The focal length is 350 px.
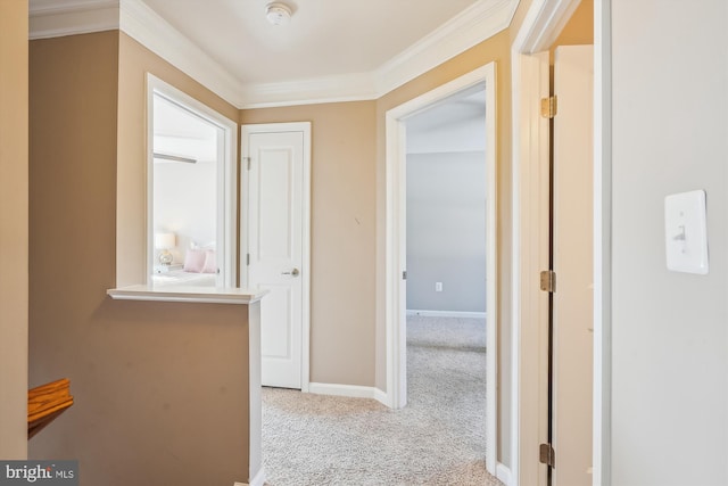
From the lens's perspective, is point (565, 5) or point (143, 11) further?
point (143, 11)

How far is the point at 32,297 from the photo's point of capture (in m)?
1.86

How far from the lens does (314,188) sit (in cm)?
279

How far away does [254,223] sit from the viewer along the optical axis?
2883 mm

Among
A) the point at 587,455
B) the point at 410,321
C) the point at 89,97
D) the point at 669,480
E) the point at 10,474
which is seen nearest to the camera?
the point at 669,480

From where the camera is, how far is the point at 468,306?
213 inches

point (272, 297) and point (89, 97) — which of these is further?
point (272, 297)

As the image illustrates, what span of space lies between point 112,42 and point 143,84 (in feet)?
0.73

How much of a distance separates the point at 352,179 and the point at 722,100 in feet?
7.70

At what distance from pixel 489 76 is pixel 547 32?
1.48 feet

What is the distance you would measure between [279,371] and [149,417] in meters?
1.24

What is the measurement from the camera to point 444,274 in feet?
18.0

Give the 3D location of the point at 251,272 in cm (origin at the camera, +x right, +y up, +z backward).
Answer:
(-93, -25, -288)

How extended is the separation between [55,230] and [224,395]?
50.1 inches

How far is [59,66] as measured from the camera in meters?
1.86

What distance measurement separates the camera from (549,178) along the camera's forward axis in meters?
1.55

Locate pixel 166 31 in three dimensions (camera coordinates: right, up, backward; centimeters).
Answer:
(-115, 123, -202)

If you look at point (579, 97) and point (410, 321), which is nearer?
point (579, 97)

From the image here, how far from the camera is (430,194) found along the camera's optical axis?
5.48 metres

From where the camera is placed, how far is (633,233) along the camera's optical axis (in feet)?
2.32

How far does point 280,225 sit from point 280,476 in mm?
1725

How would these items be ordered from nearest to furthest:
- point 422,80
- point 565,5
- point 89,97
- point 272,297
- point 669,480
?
point 669,480 < point 565,5 < point 89,97 < point 422,80 < point 272,297

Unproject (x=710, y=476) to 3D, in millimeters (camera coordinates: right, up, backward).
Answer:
(507, -341, -509)
